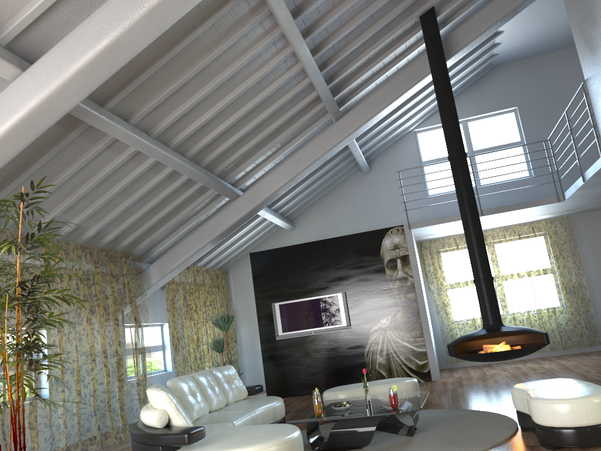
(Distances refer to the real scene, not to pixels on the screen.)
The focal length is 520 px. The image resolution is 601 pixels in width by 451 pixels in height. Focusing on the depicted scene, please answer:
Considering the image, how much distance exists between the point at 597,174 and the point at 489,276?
2.00 metres

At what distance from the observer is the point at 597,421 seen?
3520mm

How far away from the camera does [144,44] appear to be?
3.97m

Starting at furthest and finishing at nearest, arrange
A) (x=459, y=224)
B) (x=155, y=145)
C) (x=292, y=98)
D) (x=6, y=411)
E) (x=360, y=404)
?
(x=459, y=224) → (x=6, y=411) → (x=292, y=98) → (x=155, y=145) → (x=360, y=404)

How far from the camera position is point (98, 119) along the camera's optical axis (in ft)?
15.9

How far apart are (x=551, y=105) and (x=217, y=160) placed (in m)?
6.90

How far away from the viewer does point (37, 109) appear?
3.89 meters

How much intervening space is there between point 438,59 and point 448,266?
847cm

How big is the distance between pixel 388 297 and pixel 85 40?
252 inches

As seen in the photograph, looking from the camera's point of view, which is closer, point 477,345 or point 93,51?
point 93,51

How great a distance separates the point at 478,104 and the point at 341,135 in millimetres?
4261

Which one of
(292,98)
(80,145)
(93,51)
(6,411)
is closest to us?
(93,51)

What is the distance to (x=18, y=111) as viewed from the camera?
12.6 ft

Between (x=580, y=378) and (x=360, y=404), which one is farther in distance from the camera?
(x=580, y=378)

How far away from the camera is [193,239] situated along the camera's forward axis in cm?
815

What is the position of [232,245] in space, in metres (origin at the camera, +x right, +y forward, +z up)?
(-1.38, 10.47, -0.41)

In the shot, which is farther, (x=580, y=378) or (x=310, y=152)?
(x=310, y=152)

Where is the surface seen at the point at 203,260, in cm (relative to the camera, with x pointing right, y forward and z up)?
(-188, 1016, -68)

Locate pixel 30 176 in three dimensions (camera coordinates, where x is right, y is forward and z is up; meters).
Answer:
(-2.78, 5.35, 0.50)

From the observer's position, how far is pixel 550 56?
1037 cm

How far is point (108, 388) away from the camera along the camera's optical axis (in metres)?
13.3

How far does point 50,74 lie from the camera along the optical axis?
3.83 meters

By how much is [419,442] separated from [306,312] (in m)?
4.81
